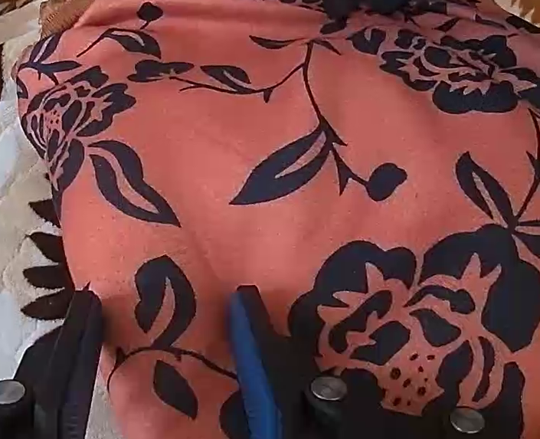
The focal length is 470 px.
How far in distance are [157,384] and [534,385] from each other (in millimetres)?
89

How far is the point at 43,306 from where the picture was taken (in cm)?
16.9

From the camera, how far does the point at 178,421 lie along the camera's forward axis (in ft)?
0.325

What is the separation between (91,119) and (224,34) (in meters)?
0.079

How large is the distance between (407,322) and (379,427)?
4.0 cm

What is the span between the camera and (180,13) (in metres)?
0.204

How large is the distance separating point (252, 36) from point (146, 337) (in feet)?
0.460

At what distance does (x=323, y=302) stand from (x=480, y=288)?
40 millimetres

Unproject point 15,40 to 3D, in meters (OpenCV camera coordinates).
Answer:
(-0.161, -0.117, 0.256)

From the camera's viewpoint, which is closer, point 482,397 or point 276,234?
point 482,397

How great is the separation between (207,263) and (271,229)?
0.019 m

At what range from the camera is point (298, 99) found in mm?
148

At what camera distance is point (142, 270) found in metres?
0.118

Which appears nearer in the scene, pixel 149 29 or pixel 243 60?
pixel 243 60

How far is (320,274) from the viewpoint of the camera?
118mm

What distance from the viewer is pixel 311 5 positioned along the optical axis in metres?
0.208

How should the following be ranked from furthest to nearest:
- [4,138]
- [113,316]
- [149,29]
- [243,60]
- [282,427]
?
[4,138]
[149,29]
[243,60]
[113,316]
[282,427]

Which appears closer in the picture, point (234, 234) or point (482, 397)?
point (482, 397)

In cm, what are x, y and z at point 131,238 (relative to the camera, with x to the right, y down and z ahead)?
(-3.7, 0.5, 12.3)

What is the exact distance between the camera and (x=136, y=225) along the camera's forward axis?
4.92 inches

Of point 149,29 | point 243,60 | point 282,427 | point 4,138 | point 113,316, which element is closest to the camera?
point 282,427

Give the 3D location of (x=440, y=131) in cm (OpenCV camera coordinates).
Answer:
(5.2, -2.5, 13.4)

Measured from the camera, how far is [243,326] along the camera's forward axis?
104 mm
